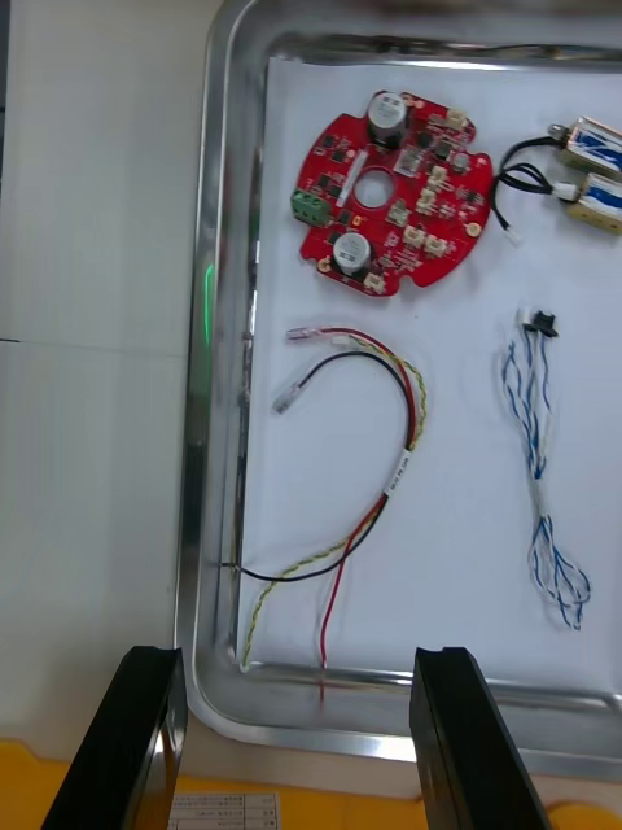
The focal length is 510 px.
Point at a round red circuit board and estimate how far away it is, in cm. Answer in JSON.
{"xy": [439, 200], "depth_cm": 22.9}
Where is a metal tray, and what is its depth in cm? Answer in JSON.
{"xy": [240, 47], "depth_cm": 22.0}
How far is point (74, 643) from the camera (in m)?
0.271
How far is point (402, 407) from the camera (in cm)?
25.0
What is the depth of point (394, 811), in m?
0.260
